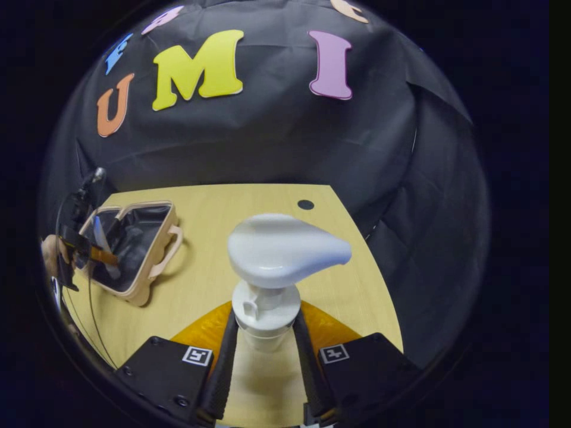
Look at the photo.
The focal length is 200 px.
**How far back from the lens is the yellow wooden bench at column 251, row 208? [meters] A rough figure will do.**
about 0.56 m

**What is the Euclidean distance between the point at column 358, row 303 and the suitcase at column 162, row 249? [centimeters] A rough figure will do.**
about 45 cm

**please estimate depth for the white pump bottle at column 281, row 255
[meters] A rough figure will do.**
about 0.07 m

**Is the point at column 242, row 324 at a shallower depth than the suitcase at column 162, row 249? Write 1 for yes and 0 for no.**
1

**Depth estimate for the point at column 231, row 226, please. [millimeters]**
about 487 mm

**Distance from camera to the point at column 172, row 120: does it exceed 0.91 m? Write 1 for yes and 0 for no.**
0

